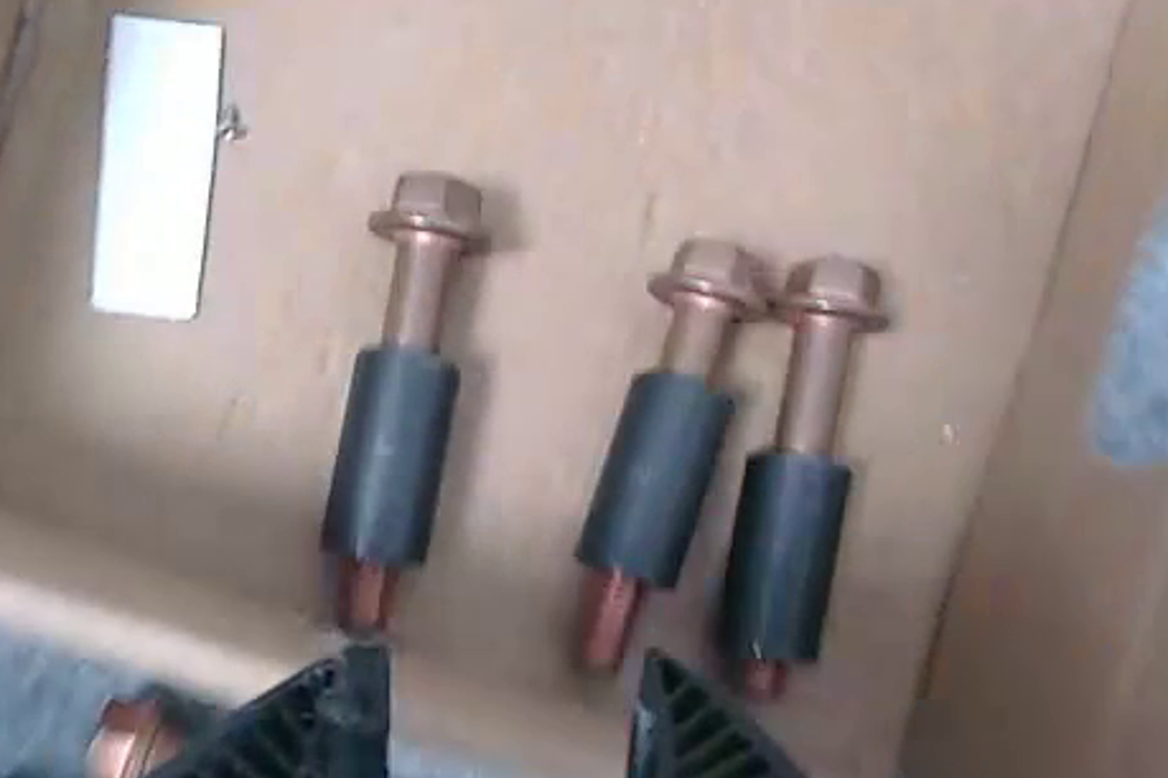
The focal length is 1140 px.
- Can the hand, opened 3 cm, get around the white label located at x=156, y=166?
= yep
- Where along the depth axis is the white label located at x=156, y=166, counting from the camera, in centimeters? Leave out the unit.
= 19.6
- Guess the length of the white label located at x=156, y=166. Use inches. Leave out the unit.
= 2.0
